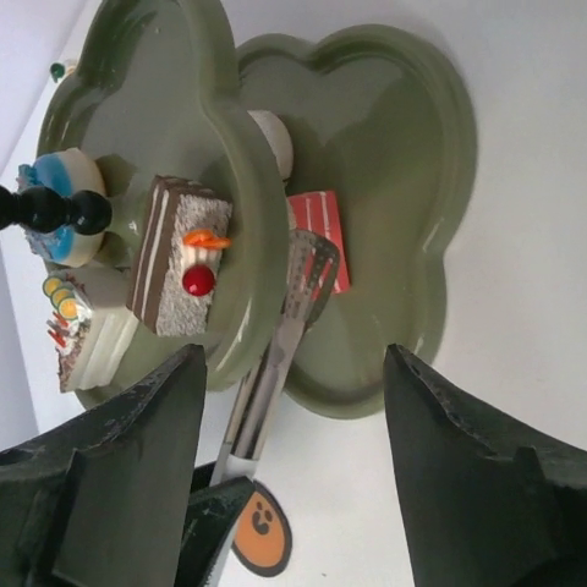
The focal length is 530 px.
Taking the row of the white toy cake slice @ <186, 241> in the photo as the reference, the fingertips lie below it.
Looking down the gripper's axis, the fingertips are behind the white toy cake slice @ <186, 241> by 70 millimetres.
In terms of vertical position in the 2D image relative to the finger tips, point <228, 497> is further down.
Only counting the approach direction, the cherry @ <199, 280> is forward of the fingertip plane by 61 millimetres.
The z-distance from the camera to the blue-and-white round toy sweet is 282 millimetres.
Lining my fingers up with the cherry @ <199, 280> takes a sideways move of 40 millimetres to the left.
